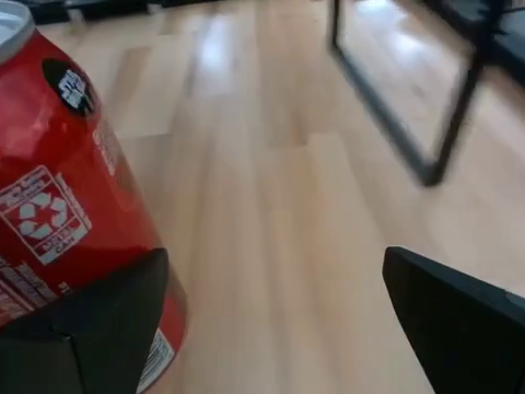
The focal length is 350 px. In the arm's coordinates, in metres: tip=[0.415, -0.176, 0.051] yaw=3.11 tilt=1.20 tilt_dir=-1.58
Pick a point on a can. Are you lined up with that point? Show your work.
Can: pixel (22, 201)
Where the gripper would land if it went straight down: (282, 339)
Error right in the image ≈ -0.055 m
Error up in the image ≈ -0.015 m (measured parallel to the ground, though from here the point appears above the landing spot)
Image right, in the arm's axes = (cos(yaw), sin(yaw)) = (cos(3.11), sin(3.11)) = (-1.000, 0.032)
Image up, in the arm's axes = (-sin(yaw), cos(yaw)) = (-0.032, -1.000)
Move = error right × image right + error up × image up = -0.055 × (-1.000, 0.032) + (-0.015) × (-0.032, -1.000) = (0.055, 0.013) m
Target = tip + move = (0.415, -0.176) + (0.055, 0.013) = (0.470, -0.163) m
Distance to move = √(0.055² + 0.013²) = 0.057 m
Lined up (within 0.02 m)? 0.057 ≥ 0.02, so no
